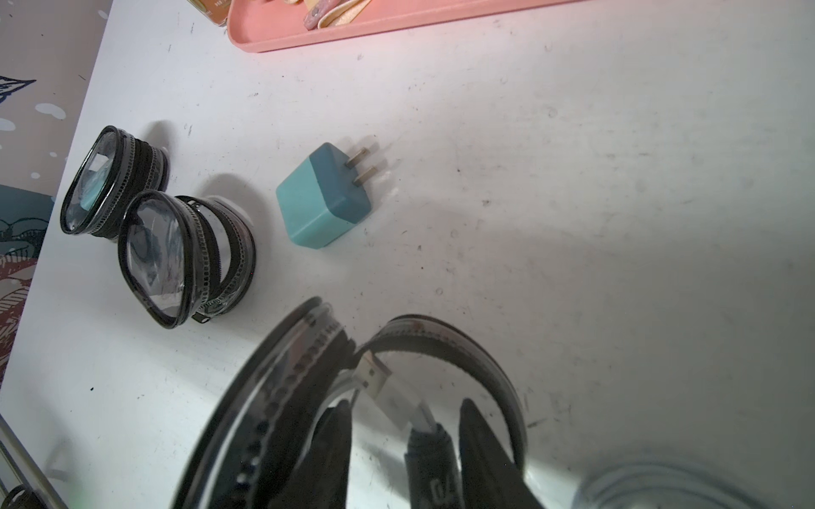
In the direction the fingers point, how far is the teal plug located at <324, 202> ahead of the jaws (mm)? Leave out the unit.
85

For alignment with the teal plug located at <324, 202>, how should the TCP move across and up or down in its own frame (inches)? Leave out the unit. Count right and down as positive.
(-1.8, -1.6)

